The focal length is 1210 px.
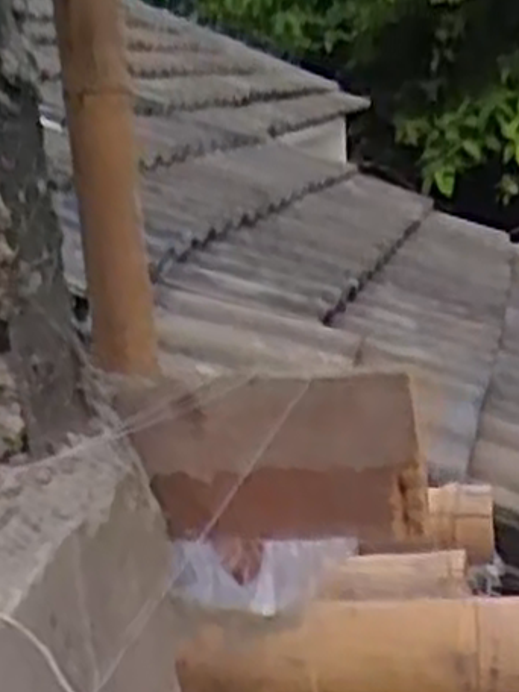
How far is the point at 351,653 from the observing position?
1.006m

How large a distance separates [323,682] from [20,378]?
20.24 inches

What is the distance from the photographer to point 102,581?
0.619m

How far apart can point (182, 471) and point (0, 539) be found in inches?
7.46

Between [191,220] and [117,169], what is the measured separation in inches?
44.00

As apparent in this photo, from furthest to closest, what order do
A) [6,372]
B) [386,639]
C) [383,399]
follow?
1. [386,639]
2. [383,399]
3. [6,372]

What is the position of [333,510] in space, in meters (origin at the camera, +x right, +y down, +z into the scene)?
(0.044, 0.099, 0.723)

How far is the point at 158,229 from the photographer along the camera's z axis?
2.368m

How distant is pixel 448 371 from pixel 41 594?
5.404 ft

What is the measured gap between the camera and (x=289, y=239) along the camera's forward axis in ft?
8.927

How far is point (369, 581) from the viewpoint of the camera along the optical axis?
3.521 feet

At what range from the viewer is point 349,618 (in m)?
1.043

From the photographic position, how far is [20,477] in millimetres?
612

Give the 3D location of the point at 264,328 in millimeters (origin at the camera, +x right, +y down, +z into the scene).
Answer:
(9, -27, 1971)

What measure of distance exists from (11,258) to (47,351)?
0.187 ft

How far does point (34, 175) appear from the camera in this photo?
0.633 m

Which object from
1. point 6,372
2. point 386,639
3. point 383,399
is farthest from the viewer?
point 386,639

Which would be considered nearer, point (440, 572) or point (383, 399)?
point (383, 399)

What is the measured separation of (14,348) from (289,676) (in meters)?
0.514

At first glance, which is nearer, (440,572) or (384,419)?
(384,419)

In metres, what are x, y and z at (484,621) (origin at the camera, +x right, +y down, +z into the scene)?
(0.190, 0.232, 1.001)

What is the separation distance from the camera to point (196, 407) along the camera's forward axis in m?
0.724
